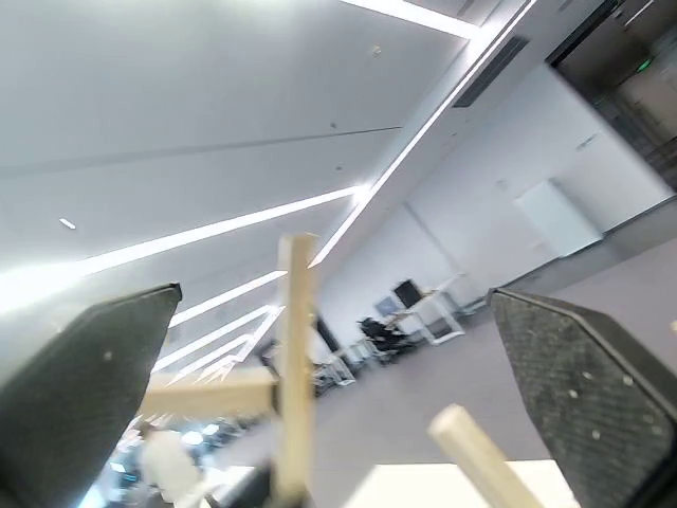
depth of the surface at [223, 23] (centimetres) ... 164.1
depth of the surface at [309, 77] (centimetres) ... 225.2
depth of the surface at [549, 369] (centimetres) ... 6.9
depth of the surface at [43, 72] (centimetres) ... 138.0
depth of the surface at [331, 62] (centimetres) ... 225.0
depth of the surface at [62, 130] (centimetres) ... 164.2
